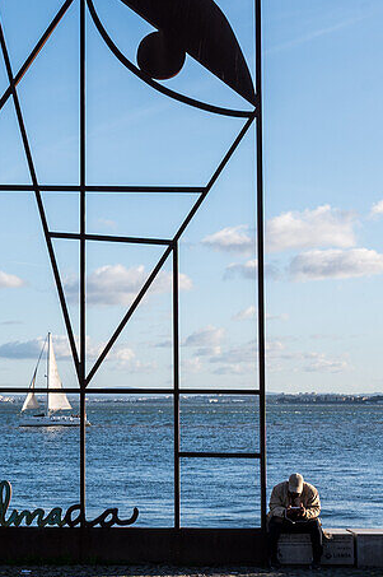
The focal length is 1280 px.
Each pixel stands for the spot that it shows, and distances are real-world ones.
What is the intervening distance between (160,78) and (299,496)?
15.8 ft

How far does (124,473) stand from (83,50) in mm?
36066

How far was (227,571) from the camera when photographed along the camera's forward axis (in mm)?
13665

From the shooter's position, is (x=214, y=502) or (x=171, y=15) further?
(x=214, y=502)

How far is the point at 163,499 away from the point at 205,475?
1006 cm

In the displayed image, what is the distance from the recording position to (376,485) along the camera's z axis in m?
43.0

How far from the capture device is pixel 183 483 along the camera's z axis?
4188 centimetres

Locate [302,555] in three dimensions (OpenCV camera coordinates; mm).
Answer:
(1184, 2880, 14007)

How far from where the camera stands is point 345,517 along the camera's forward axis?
1193 inches

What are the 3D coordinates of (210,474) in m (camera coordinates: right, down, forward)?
(0.67, 6.76, 46.97)

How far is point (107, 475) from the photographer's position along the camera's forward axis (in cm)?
4704

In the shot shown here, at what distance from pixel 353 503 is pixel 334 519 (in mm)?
5154

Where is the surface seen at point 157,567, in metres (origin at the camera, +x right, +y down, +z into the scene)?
(-0.37, 2.99, 13.84)

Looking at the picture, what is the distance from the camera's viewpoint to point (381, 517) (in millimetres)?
30226

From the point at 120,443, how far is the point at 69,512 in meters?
59.1

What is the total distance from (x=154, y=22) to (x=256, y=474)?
1306 inches

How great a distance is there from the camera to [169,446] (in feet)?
233

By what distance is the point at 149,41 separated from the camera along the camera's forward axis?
1394 centimetres

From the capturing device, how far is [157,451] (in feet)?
214
